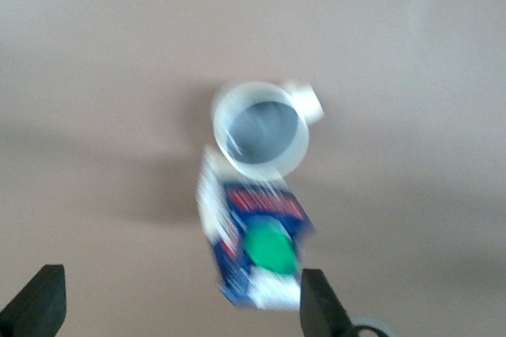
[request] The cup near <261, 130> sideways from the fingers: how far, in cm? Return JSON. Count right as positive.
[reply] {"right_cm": 7.1}
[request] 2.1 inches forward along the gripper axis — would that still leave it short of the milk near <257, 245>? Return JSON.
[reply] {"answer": true}
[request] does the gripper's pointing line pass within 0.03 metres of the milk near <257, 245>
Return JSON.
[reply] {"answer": false}
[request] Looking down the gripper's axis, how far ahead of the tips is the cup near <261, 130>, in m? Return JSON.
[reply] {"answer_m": 0.302}
